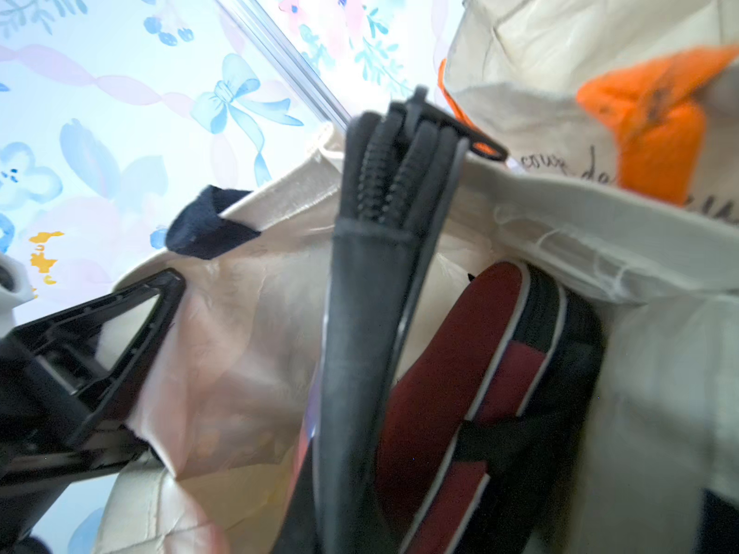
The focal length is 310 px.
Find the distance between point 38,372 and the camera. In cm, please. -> 14 centimetres
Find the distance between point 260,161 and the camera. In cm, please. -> 49 centimetres
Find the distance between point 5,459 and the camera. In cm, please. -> 11 centimetres
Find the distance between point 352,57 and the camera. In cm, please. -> 50 centimetres
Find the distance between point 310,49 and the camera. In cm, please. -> 52 centimetres
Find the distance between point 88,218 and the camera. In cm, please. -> 37 centimetres
